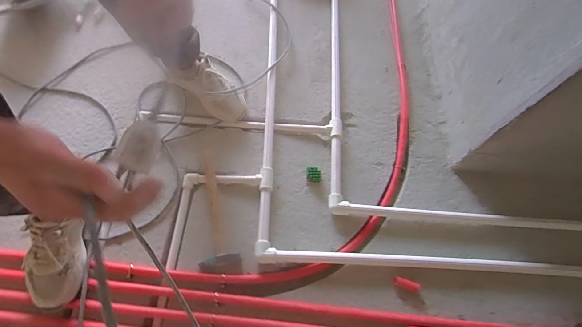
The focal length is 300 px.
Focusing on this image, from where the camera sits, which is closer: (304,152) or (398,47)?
(304,152)

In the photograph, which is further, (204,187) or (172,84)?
(172,84)

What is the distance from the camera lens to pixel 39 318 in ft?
2.079

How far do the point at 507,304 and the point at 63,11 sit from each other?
1.595 meters

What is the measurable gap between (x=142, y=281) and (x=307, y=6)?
105.9 cm

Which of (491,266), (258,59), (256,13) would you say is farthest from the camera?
(256,13)

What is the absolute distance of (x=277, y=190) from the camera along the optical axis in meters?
0.810

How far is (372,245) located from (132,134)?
0.673 metres

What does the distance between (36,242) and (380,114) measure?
0.958 metres

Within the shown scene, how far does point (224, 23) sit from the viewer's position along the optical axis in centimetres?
109.9

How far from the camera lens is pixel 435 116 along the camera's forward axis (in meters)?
0.950

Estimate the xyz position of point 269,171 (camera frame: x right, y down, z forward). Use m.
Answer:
(-0.059, 0.021, 0.802)

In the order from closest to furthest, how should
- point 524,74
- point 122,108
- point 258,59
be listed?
point 524,74
point 122,108
point 258,59

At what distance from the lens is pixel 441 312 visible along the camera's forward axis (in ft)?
2.274

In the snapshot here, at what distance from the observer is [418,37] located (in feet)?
3.856

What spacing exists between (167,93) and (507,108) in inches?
35.11

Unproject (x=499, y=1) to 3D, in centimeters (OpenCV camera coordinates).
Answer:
(50.3, -39.1, 75.8)

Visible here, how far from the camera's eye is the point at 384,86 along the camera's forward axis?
1.029 metres

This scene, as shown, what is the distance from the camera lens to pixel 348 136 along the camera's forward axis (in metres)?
0.905

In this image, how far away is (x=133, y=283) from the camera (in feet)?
2.196

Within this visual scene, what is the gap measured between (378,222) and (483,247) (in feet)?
0.842

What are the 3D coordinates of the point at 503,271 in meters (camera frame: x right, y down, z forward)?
(0.504, 0.258, 0.746)
